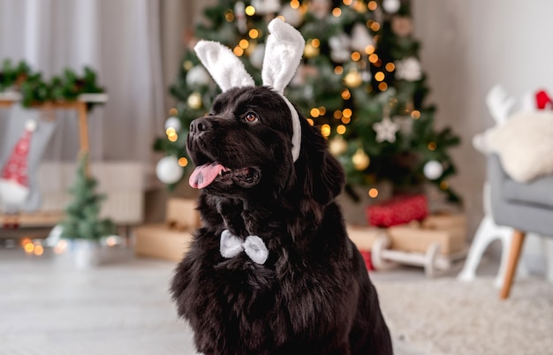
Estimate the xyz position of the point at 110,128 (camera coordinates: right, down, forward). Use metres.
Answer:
(-1.01, -0.30, 3.91)

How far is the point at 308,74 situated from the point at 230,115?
2.13 m

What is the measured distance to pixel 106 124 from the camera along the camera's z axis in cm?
389

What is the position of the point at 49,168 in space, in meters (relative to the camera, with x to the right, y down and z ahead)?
(-1.25, -0.05, 3.52)

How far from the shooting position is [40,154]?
3.29 m

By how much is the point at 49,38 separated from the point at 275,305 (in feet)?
9.76

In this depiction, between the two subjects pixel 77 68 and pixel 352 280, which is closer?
pixel 352 280

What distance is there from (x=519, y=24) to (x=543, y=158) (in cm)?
134

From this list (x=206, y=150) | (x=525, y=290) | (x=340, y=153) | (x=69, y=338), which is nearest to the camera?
(x=206, y=150)

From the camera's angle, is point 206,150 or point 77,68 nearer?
point 206,150

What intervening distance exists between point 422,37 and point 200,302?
330 centimetres

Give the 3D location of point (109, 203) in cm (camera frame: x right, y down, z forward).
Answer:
(-95, 15, 364)

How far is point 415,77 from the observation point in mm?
3430

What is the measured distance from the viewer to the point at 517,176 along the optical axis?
2.34 meters

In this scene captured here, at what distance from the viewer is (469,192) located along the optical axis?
12.2 ft

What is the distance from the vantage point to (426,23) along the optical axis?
13.5 feet

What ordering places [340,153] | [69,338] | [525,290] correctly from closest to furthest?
[69,338], [525,290], [340,153]

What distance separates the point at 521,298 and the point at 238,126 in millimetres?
1785

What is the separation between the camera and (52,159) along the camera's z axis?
3.70 meters

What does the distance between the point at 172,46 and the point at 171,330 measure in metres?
2.33

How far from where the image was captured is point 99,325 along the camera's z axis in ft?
7.12

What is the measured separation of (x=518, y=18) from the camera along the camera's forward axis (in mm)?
3324
